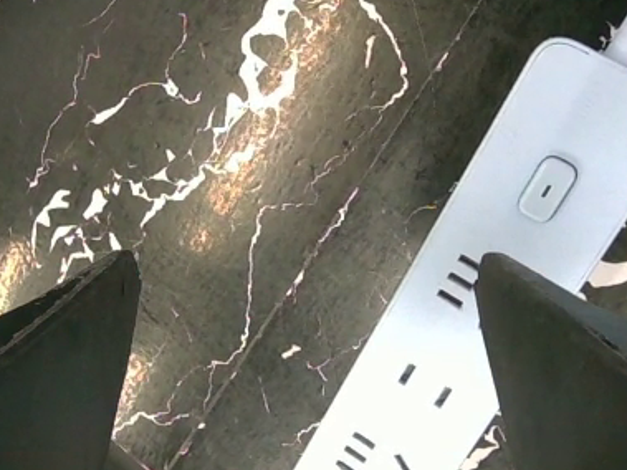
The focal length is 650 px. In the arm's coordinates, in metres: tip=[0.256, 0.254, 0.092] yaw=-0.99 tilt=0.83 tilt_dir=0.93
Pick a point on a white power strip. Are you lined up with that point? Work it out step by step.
White power strip: at (584, 131)
Going straight down, the gripper lands at: (389, 213)
Offset right in the image ≈ 0.060 m
Offset up in the image ≈ 0.029 m
Image right, in the arm's axes = (cos(yaw), sin(yaw)) = (cos(-0.99), sin(-0.99)) = (0.549, -0.836)
Image up, in the arm's axes = (-sin(yaw), cos(yaw)) = (0.836, 0.549)
Move = offset right × image right + offset up × image up = 0.060 × (0.549, -0.836) + 0.029 × (0.836, 0.549) = (0.057, -0.034) m
Goal = tip + move = (0.256, 0.254) + (0.057, -0.034) = (0.313, 0.220) m
Distance to move = √(0.057² + (-0.034)²) = 0.066 m
Lined up (within 0.02 m)? 0.066 ≥ 0.02, so no
